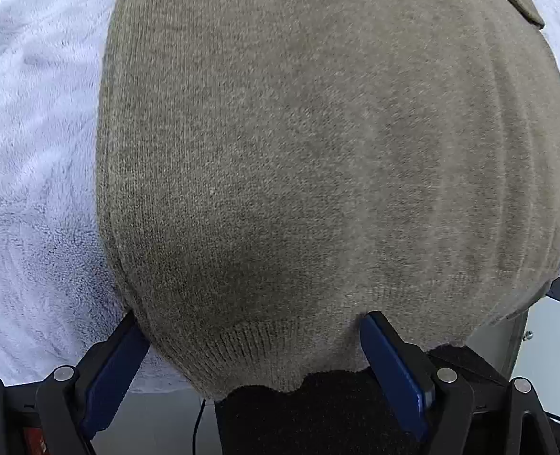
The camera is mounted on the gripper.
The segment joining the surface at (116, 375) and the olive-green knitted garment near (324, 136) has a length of 11.4 centimeters.
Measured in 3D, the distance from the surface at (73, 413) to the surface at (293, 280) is 9.2 centimeters.
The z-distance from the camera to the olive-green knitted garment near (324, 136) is 10.9 centimeters.
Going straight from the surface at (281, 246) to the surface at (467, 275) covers 11.7 centimeters.
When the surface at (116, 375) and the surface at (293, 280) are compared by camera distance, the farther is the surface at (293, 280).
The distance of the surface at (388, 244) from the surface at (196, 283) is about 8.5 centimeters.
